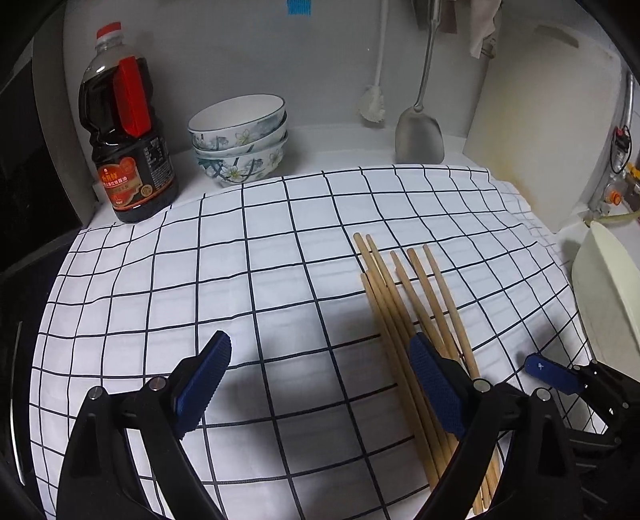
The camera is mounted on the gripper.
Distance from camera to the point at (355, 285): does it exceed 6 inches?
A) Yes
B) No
A) Yes

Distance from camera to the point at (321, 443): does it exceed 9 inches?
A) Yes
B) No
B) No

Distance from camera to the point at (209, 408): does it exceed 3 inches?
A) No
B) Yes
B) Yes

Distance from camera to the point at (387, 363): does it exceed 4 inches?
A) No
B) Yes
B) Yes

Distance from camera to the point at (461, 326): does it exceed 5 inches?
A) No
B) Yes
B) Yes

